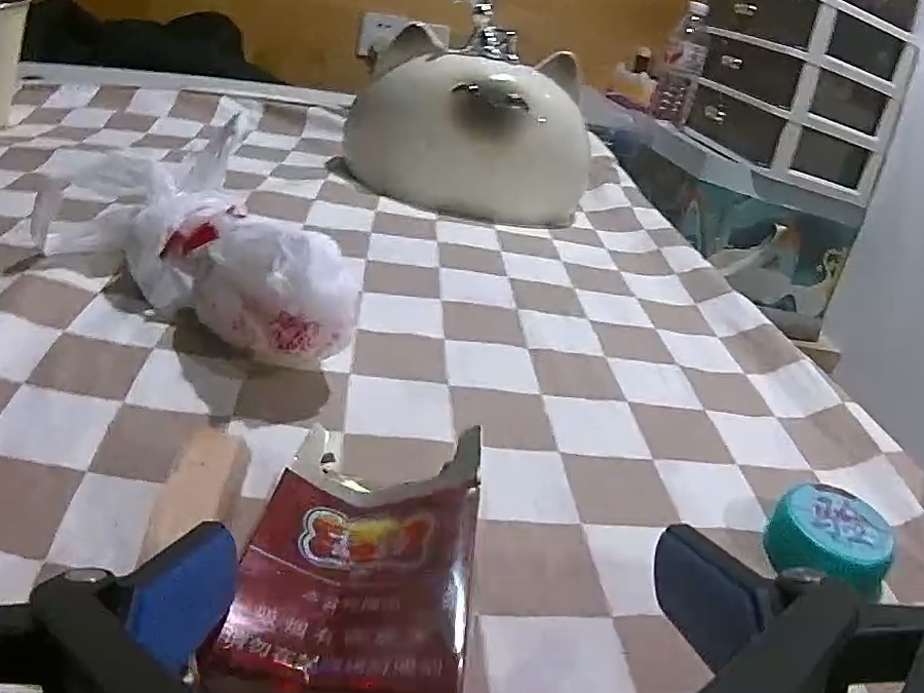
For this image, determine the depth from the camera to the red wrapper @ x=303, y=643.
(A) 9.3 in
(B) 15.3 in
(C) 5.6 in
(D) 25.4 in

C

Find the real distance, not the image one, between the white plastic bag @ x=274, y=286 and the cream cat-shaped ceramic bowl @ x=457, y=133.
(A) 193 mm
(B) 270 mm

B

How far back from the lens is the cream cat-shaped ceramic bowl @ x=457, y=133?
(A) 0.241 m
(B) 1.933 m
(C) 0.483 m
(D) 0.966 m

C

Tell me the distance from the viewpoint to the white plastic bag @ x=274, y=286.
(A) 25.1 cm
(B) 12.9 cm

A

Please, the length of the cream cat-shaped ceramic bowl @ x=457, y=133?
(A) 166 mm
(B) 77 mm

A

